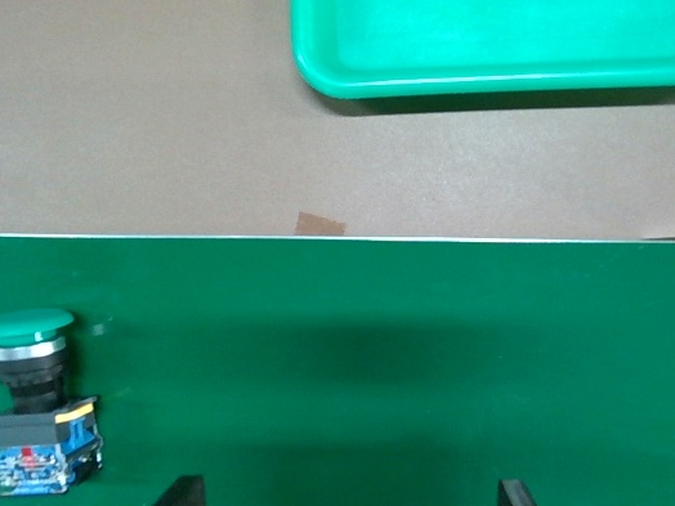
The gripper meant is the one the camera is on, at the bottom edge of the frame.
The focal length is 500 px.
* **lateral correction for the green-capped button:** left
* **axial distance tip to the green tray at (352, 386) (inches):** 3
* **the green-capped button above/below tool axis (wrist cam) (inches; use signs: + is down):** -2
* **jaw tips to the green-capped button forward along the approach axis (inches):** 3
